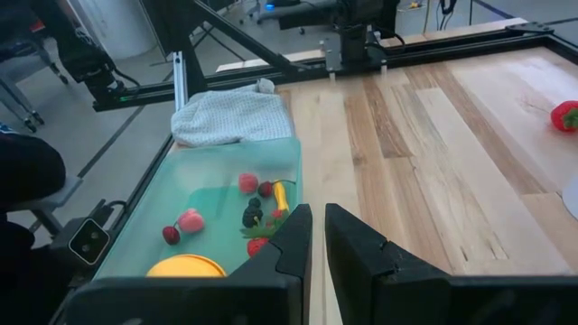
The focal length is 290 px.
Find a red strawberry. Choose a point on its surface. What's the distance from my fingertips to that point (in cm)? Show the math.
Where the fingertips would meet: at (318, 213), depth ≈ 10.9 cm
Red strawberry: at (564, 113), depth ≈ 38.1 cm
Forward = object depth − fingertip depth = 38.1 − 10.9 = 27.2 cm
Right of the fingertips ≈ 35.1 cm
Down from the fingertips ≈ -8.5 cm
Straight-line distance = √(forward² + right² + down²) = √(27.2² + 35.1² + (-8.5)²) = 45.2 cm
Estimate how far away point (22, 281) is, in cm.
35.1
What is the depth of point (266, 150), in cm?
39.6
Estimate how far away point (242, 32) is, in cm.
60.6
